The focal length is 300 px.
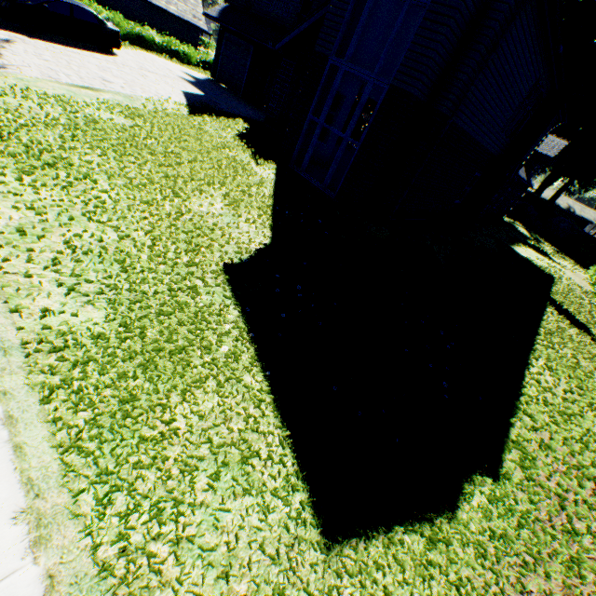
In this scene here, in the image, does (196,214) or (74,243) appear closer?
(74,243)

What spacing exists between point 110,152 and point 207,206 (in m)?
3.07

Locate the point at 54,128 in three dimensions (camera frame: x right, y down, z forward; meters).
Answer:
(-6.50, -4.51, 7.96)

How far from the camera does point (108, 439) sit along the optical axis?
319cm

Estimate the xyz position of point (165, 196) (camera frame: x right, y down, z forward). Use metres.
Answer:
(-3.32, -2.52, 7.45)

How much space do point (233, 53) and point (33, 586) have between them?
1059 inches

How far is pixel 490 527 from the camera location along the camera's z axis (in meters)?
3.85

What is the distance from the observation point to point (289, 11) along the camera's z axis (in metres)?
17.2

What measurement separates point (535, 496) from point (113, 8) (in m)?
39.5

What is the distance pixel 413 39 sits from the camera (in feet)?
25.9

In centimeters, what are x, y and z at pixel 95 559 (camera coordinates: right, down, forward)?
(-168, 216, 247)

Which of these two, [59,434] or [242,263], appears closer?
[59,434]

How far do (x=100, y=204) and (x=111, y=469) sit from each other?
5.48 m

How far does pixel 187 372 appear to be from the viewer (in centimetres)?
402

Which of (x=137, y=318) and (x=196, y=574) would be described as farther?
(x=137, y=318)

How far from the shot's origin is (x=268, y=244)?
7.21 metres

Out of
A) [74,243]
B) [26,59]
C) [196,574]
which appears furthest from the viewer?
[26,59]

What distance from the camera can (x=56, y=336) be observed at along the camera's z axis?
3.80m

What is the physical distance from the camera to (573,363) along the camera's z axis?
7.89 m

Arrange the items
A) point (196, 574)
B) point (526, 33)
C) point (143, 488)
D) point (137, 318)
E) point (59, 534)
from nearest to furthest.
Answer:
point (59, 534), point (196, 574), point (143, 488), point (137, 318), point (526, 33)

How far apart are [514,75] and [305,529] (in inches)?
565

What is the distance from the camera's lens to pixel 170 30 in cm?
2870

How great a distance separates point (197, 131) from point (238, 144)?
1.61 m
